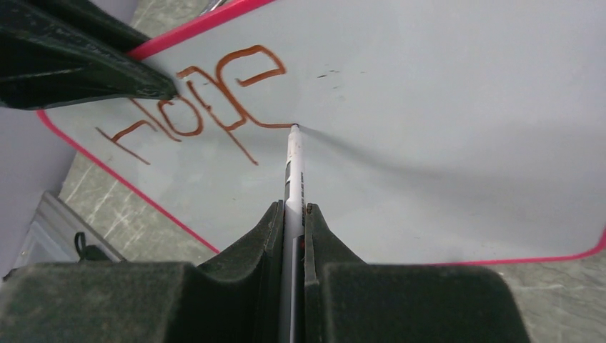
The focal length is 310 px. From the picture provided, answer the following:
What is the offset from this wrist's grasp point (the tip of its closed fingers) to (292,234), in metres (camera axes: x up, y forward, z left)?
(-0.006, -0.029, 0.000)

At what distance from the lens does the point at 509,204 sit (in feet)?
0.718

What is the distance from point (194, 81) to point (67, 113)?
104 millimetres

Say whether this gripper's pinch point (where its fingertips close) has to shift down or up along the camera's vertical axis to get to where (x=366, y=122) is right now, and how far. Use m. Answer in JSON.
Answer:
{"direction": "up", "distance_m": 0.047}

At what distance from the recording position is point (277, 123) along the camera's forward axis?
0.620 feet

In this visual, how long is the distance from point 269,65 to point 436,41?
3.22 inches

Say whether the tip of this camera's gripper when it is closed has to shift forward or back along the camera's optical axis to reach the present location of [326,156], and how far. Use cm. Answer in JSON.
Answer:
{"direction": "forward", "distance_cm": 6.0}

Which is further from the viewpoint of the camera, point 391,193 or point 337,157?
point 391,193

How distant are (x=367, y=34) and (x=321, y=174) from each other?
0.103 metres

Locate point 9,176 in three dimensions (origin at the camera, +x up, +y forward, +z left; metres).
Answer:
(-0.013, 0.574, 0.559)

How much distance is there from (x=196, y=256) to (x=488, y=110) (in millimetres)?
414

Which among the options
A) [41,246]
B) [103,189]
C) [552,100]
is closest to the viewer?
[552,100]

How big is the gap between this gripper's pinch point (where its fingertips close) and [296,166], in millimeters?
22

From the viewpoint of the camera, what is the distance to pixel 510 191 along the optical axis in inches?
8.22

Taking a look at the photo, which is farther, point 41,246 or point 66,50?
point 41,246

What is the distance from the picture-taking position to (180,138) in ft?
0.694

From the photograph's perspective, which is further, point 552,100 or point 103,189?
point 103,189

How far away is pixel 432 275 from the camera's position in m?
0.034

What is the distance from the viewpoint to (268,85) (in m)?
0.168

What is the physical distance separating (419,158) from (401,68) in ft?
0.215

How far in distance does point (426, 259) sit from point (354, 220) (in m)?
0.086

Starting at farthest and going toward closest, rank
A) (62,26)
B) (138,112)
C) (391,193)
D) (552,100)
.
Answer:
(391,193) > (138,112) > (552,100) > (62,26)

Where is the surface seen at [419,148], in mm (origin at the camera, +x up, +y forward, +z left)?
(14, 194, -69)

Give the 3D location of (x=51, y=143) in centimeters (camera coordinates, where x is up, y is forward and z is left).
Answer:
(5.2, 60.5, 50.7)

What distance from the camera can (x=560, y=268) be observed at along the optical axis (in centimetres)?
27.7

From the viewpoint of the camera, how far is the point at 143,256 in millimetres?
494

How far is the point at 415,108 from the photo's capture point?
17.4 centimetres
